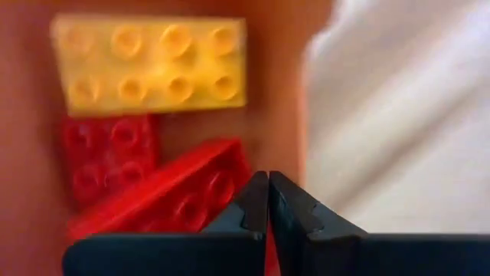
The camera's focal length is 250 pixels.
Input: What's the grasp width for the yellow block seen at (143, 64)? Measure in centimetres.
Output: 3.6 centimetres.
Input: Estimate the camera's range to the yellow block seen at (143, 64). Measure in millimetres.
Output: 95 millimetres.
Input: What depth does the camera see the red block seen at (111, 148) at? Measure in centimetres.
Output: 10.4 centimetres.
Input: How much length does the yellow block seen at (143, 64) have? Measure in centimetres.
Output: 7.0 centimetres.
